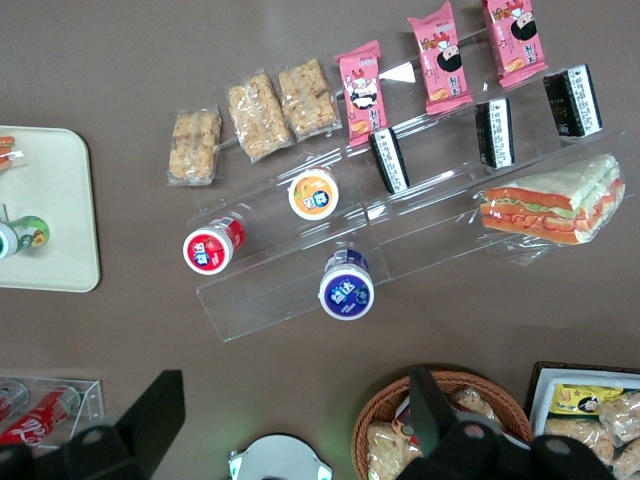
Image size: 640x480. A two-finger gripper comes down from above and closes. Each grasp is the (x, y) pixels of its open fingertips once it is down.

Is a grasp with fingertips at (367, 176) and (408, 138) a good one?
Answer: Yes

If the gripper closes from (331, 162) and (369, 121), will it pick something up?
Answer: No

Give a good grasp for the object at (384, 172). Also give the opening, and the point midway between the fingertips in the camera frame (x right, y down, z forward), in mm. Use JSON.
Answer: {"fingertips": [[368, 168], [408, 153]], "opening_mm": 51, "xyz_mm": [77, -96, 465]}

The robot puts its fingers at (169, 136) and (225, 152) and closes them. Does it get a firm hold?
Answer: Yes

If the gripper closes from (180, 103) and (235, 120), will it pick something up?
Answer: No

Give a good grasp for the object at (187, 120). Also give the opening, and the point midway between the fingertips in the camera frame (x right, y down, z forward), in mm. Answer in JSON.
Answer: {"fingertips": [[170, 145], [224, 149]], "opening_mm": 82, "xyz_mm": [-186, -137, 563]}

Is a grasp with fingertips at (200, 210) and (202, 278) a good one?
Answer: Yes

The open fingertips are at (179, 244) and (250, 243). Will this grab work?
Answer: Yes

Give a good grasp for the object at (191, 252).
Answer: [[195, 221], [234, 269]]

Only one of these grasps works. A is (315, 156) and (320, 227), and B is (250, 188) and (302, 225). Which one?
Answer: A

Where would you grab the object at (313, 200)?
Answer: [[287, 174], [342, 210]]

